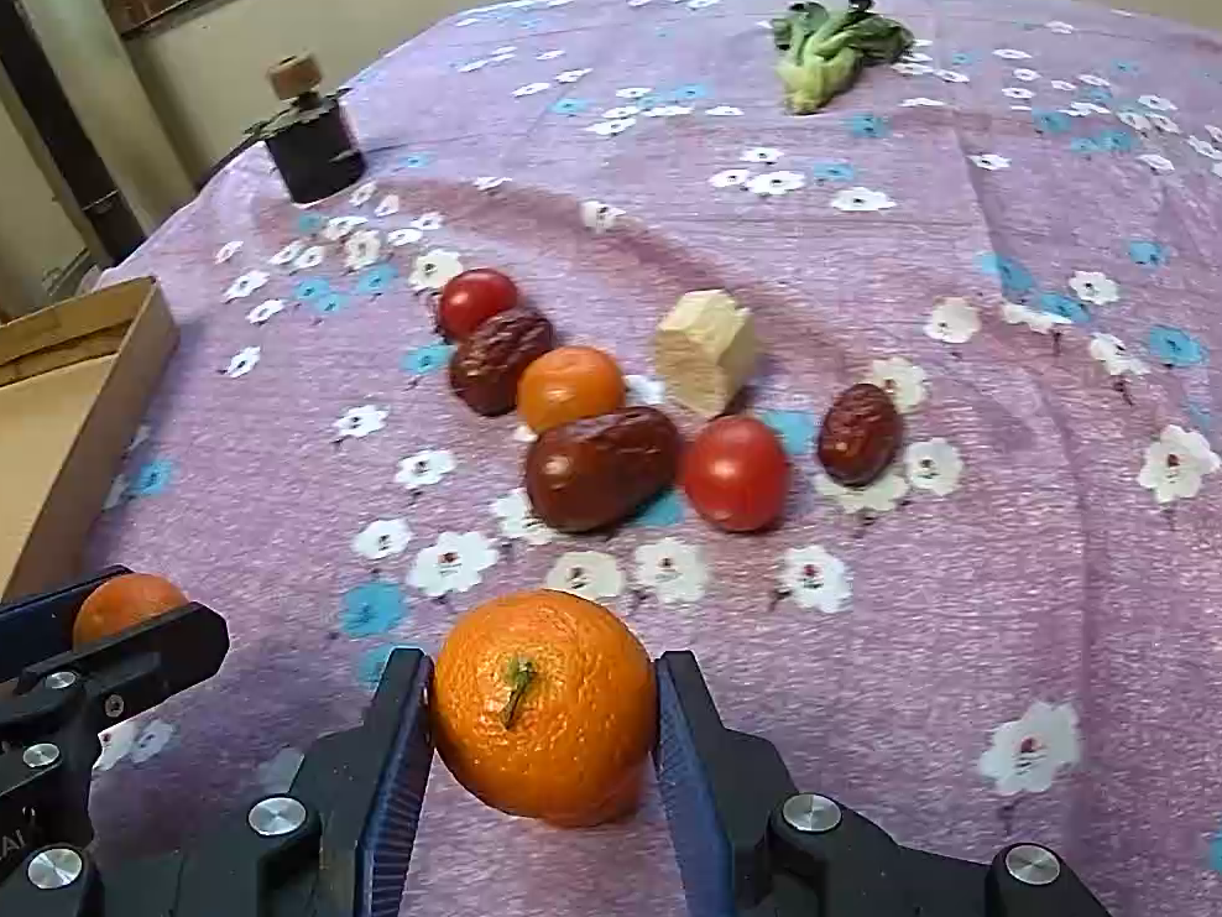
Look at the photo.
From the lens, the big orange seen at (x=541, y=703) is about 105 mm away.
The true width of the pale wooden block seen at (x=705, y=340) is 31 mm.
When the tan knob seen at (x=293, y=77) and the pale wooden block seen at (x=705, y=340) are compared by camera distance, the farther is the tan knob.
